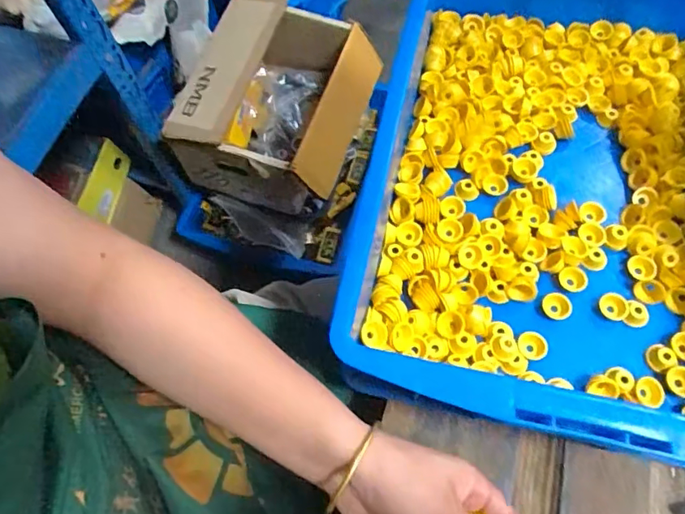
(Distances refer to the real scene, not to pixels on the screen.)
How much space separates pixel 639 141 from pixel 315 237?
0.64 metres

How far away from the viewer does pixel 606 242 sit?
48.5cm

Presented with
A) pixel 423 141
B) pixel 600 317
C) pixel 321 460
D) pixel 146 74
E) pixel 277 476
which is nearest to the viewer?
pixel 321 460

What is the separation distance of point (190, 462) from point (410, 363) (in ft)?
0.56

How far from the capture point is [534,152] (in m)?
0.53

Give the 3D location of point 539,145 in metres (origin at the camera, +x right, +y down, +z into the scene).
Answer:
(0.205, -0.117, 0.536)

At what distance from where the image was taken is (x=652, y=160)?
51.1 centimetres

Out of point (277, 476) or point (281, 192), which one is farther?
point (281, 192)

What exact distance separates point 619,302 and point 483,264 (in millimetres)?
123

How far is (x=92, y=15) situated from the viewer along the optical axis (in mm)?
660

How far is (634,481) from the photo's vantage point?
414 mm

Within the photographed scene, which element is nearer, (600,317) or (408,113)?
(600,317)

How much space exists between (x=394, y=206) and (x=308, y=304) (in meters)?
0.14

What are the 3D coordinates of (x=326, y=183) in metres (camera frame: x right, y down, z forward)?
(-0.026, -0.123, 0.855)

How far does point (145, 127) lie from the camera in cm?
85.3

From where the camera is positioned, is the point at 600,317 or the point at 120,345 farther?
the point at 600,317

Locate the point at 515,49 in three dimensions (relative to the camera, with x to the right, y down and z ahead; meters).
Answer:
(0.198, -0.238, 0.582)

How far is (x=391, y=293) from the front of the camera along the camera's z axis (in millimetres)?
466

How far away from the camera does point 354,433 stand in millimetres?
315

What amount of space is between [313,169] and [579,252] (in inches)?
18.58

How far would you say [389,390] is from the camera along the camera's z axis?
0.44m

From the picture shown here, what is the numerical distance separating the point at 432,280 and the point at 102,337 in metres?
0.28

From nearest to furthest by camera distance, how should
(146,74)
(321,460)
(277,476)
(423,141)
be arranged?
1. (321,460)
2. (277,476)
3. (423,141)
4. (146,74)
